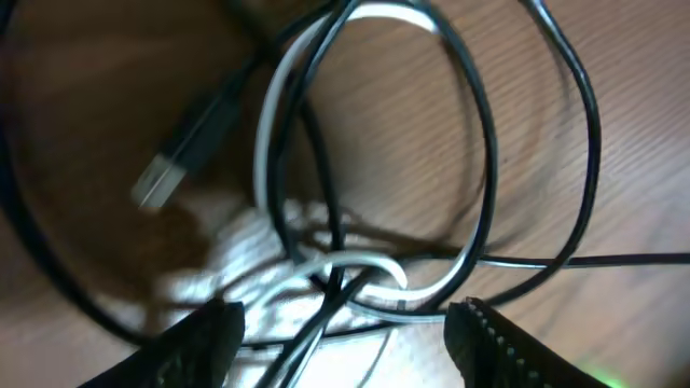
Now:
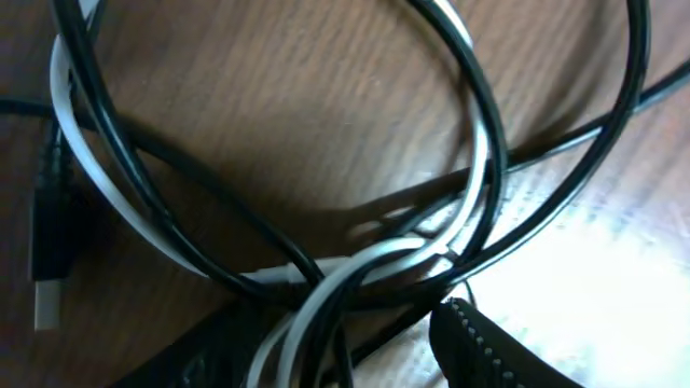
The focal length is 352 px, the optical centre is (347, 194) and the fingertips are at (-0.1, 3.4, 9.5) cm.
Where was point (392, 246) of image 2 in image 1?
[390, 267]
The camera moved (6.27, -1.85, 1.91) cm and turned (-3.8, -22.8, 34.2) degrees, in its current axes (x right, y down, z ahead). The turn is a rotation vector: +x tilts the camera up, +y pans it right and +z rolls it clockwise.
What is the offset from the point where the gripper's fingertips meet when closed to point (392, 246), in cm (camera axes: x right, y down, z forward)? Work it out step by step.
Same point in image 1: (390, 267)
Lens distortion: small
With the camera's turn undone = (390, 267) rotated by (3.8, 22.8, -34.2) degrees = (572, 166)
Shift in x = 572 − 392 = 180 px
Pixels from centre = 572 − 347 = 225 px
Depth = (focal length × move right − pixels from centre × move ahead) / shift = (352 × 6.27 − 225 × 1.91) / 180 = (2207.04 − 429.75) / 180 = 1777.29 / 180 = 9.9 cm
Right of the camera = (x − centre x) × depth / focal length = (392 − 347) × 9.9 / 352 = 1.3 cm
Down from the camera = (y − centre y) × depth / focal length = (246 − 194) × 9.9 / 352 = 1.5 cm
From the fingertips = (right, down, depth) − fingertips = (1.3, 1.5, 9.9) − (-0.1, 3.4, 9.5) = (1.4, -1.9, 0.4) cm
Would the fingertips close on that exact spot? maybe
